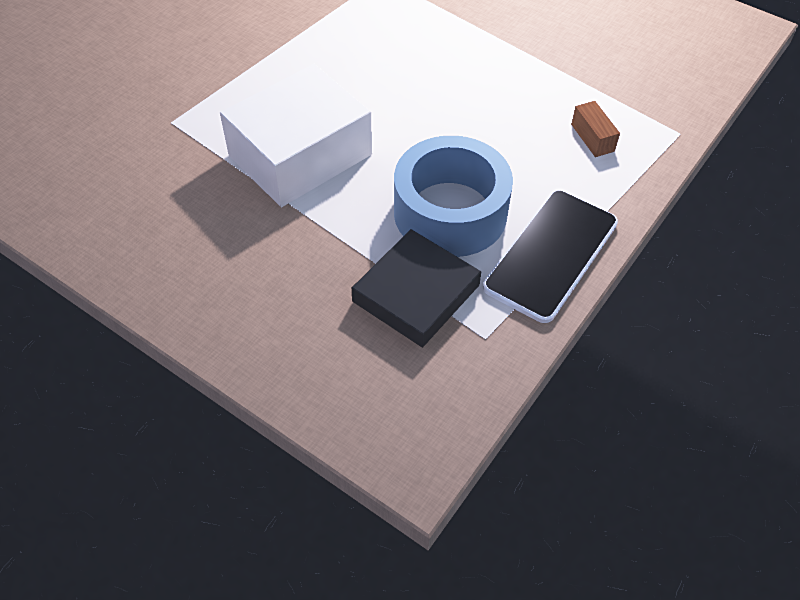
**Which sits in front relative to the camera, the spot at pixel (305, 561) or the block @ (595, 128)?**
The block @ (595, 128) is nearer the lens.

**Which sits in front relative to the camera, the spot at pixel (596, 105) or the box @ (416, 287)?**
The box @ (416, 287) is nearer the lens.

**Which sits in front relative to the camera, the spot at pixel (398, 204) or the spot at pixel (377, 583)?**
The spot at pixel (398, 204) is nearer the lens.

